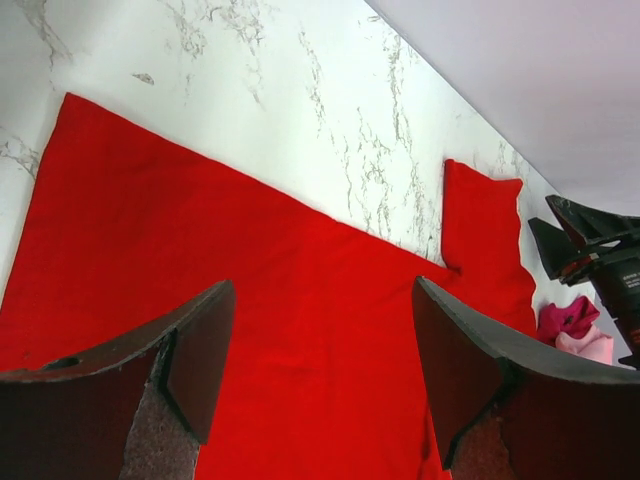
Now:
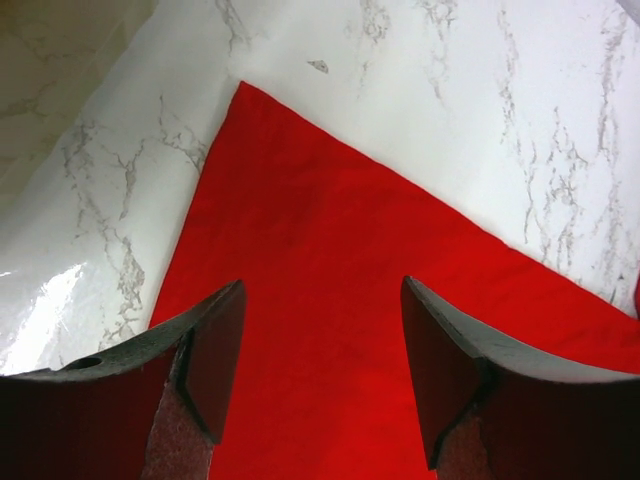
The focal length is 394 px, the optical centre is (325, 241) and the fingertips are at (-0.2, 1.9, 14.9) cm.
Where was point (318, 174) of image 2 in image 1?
[156, 172]
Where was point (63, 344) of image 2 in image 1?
out of view
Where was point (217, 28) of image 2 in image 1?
[35, 44]
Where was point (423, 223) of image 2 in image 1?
[260, 208]
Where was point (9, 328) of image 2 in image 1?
out of view
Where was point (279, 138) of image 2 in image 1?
[113, 143]
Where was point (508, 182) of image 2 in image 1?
[328, 168]
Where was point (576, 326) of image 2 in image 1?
[402, 280]
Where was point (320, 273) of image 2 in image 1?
[170, 260]
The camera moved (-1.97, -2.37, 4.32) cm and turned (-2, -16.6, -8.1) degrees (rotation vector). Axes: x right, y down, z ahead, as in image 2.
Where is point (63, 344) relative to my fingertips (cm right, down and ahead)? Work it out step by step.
Same point in image 1: out of view, so can't triangulate
Depth ≈ 17.5 cm
Right of the camera ≈ -11.8 cm
Down from the camera ≈ 4.6 cm
Offset = (right, down, depth) - fingertips = (-11.8, 4.6, 17.5) - (-0.2, 1.9, 14.9) = (-11.6, 2.7, 2.6) cm
Between the fingers? no
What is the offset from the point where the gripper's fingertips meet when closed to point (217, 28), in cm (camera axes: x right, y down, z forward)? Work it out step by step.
Same point in image 1: (35, 44)
Lens distortion: small, but there's too little parallax to triangulate reliably
Depth ≈ 18.7 cm
Right of the camera = (x - centre x) · depth / focal length = (217 - 325) · 18.7 / 394 = -5.1 cm
Down from the camera = (y - centre y) · depth / focal length = (28 - 241) · 18.7 / 394 = -10.1 cm
Offset = (right, down, depth) - fingertips = (-5.1, -10.1, 18.7) - (-0.2, 1.9, 14.9) = (-4.9, -12.0, 3.8) cm
Between the fingers? no
